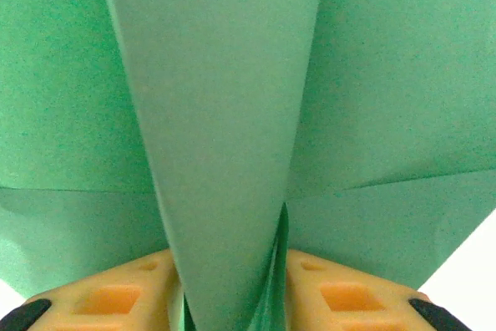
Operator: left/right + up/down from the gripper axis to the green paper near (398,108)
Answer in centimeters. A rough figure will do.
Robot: 4 right / 5 up
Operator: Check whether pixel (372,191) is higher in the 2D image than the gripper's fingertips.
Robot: yes
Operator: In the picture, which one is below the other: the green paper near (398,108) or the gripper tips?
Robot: the gripper tips
